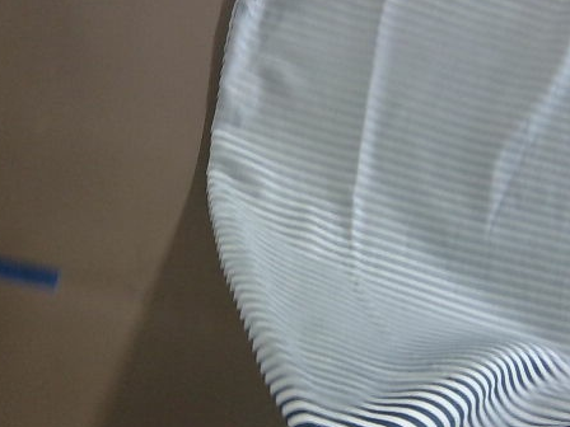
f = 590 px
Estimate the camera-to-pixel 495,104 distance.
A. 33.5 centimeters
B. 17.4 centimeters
A

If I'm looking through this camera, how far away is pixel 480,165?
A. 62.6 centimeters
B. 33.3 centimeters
B

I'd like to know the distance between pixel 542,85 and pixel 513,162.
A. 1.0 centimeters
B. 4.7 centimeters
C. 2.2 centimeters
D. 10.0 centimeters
B

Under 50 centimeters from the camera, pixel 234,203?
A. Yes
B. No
A

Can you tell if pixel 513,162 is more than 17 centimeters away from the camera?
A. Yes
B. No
A

